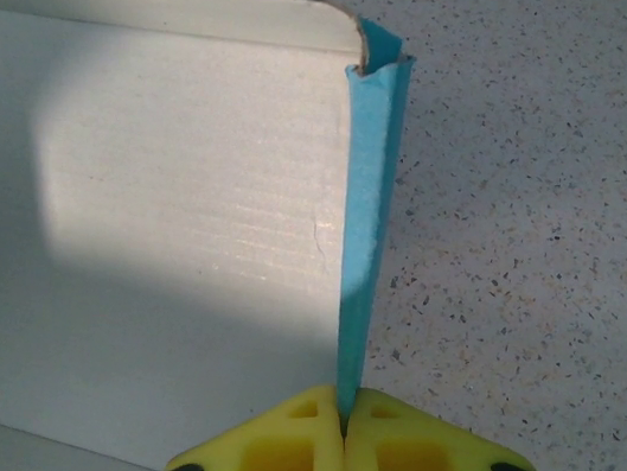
- What's the depth of point (422, 392) in this frame?
[A] 2.4 inches [B] 7.4 inches [C] 4.2 inches [D] 1.3 inches
- [B] 7.4 inches
- Give the range difference of point (485, 27) relative to point (596, 459).
[A] 3.7 inches [B] 7.0 inches
- [A] 3.7 inches
- camera to point (447, 417) distance pls
[A] 7.2 inches [B] 10.5 inches
- [A] 7.2 inches
- Point (443, 409) and point (596, 459): distance?
[A] 5.3 inches [B] 10.7 inches [C] 2.6 inches
- [C] 2.6 inches
- So how far away from us is point (520, 465) in this picture?
[A] 2.4 inches [B] 1.3 inches [C] 4.3 inches
- [A] 2.4 inches
- what is distance between point (422, 392) and point (485, 27)
[A] 8.5 inches [B] 17.5 inches
- [A] 8.5 inches
- Is point (497, 217) or point (443, 409) the nearer one?
[A] point (443, 409) [B] point (497, 217)
- [A] point (443, 409)
